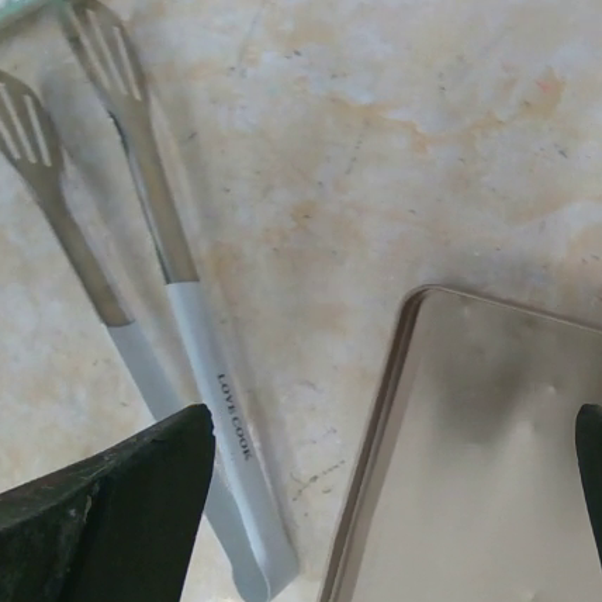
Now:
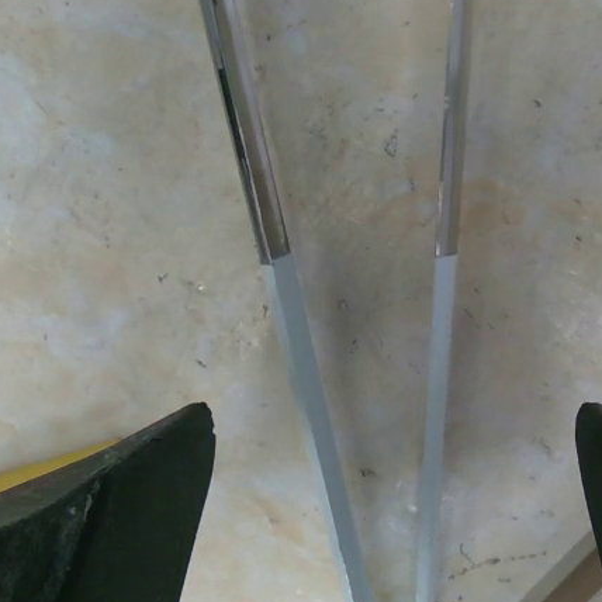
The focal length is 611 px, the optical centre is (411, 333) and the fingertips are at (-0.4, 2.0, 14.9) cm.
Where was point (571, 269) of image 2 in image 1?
[279, 268]
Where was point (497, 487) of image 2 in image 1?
[295, 423]
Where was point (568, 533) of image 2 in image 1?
[350, 441]
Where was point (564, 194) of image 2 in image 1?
[259, 229]
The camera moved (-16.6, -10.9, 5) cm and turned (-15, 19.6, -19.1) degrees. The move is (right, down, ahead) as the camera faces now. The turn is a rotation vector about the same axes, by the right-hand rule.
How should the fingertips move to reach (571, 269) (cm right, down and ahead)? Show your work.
Match in image 1: (279, 268)
Lens distortion: small
Corrected for the turn = (279, 268) rotated by (15, -19.6, 19.1) degrees = (82, -15)
Shift in x = 82 - 571 = -489 px
Pixels from centre = 82 - 411 = -329 px
Depth = (focal length * move right - pixels from centre * move ahead) / shift = (611 * (-16.6) - (-329) * 5) / (-489) = (-10142.6 - (-1645)) / (-489) = -8497.6 / (-489) = 17.4 cm
Right of the camera = (x - centre x) * depth / focal length = (571 - 411) * 17.4 / 611 = 4.6 cm
Down from the camera = (y - centre y) * depth / focal length = (269 - 333) * 17.4 / 611 = -1.8 cm
Offset = (right, down, depth) - fingertips = (4.6, -1.8, 17.4) - (-0.4, 2.0, 14.9) = (5.0, -3.8, 2.5) cm
Would the fingertips close on that exact spot? no
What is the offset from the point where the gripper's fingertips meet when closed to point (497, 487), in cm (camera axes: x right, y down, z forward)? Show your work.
Match in image 1: (295, 423)
Lens distortion: small
Corrected for the turn = (295, 423) rotated by (15, -19.6, 19.1) degrees = (56, 177)
Shift in x = 56 - 497 = -441 px
Pixels from centre = 56 - 411 = -355 px
Depth = (focal length * move right - pixels from centre * move ahead) / shift = (611 * (-16.6) - (-355) * 5) / (-441) = (-10142.6 - (-1775)) / (-441) = -8367.6 / (-441) = 19.0 cm
Right of the camera = (x - centre x) * depth / focal length = (497 - 411) * 19.0 / 611 = 2.7 cm
Down from the camera = (y - centre y) * depth / focal length = (487 - 333) * 19.0 / 611 = 4.8 cm
Offset = (right, down, depth) - fingertips = (2.7, 4.8, 19.0) - (-0.4, 2.0, 14.9) = (3.1, 2.8, 4.1) cm
Would the fingertips close on that exact spot? no
